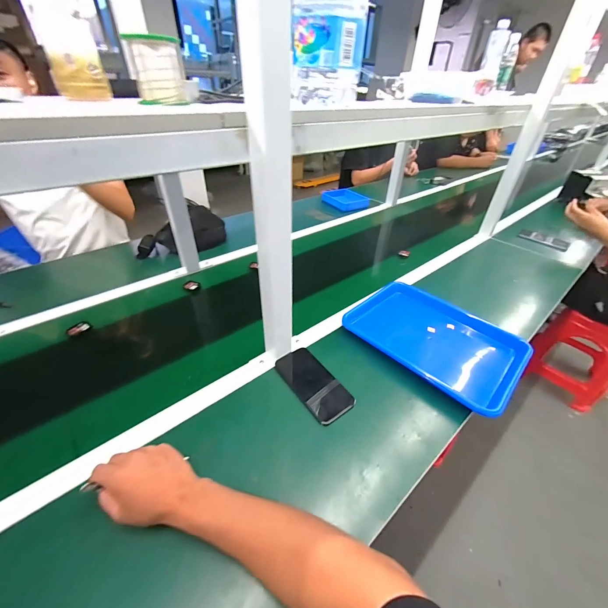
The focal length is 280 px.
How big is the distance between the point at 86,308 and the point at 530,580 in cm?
146.4

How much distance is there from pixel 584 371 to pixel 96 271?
216.2 centimetres

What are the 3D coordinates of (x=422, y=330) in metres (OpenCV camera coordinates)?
(0.269, 0.060, 0.639)

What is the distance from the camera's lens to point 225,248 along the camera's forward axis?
0.987m

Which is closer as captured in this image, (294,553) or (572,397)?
(294,553)

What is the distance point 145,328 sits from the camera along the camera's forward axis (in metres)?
0.956

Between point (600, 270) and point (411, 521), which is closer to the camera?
point (411, 521)

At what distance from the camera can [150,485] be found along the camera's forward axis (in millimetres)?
339

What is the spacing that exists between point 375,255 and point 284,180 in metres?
1.124

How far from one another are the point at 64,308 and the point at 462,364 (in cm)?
88.7

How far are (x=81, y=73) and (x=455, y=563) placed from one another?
4.610 feet

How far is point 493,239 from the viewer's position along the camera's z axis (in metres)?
1.005

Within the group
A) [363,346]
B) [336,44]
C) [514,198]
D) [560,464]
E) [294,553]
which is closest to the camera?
[294,553]

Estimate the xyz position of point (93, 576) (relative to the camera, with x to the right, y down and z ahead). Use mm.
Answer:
(-257, 333, 345)

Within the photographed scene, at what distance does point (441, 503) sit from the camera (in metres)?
0.988

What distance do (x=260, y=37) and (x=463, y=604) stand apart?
1.296 metres

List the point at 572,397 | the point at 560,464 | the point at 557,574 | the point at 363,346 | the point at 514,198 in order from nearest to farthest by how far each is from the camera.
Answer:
the point at 363,346
the point at 557,574
the point at 560,464
the point at 572,397
the point at 514,198

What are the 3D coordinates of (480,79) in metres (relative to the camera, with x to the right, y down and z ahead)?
(0.655, -0.832, 1.046)

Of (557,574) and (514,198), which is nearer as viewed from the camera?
(557,574)

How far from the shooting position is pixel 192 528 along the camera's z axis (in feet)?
1.036

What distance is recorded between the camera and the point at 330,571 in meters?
0.264

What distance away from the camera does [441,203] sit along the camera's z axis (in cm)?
192.2

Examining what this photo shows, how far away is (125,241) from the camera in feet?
3.298
